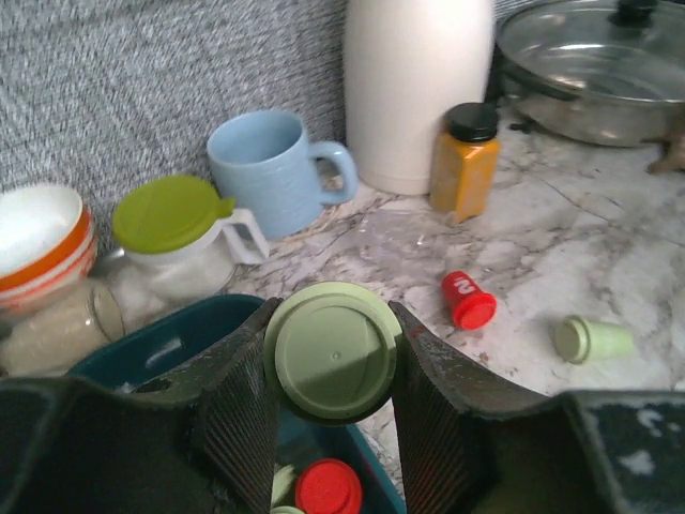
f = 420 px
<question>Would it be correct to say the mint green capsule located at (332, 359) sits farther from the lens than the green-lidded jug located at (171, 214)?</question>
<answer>No.</answer>
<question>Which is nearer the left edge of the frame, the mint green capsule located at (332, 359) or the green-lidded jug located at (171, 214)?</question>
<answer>The green-lidded jug.</answer>
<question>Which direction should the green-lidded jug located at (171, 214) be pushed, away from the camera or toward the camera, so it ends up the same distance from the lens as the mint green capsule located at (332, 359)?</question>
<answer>Toward the camera.</answer>
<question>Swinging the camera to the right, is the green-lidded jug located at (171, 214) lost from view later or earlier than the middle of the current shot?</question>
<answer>Earlier.</answer>
